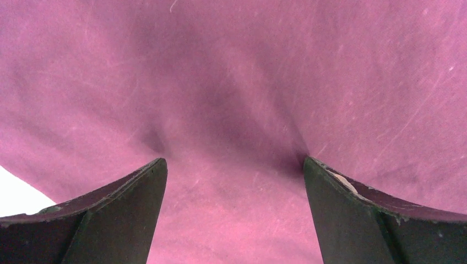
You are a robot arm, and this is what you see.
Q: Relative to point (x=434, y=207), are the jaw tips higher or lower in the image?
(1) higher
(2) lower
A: (1)
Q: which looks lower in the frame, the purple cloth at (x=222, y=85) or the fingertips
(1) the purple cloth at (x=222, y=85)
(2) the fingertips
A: (2)
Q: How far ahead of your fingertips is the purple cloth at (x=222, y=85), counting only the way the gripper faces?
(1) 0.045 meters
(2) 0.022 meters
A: (2)
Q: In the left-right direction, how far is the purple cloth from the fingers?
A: 0.006 meters left.
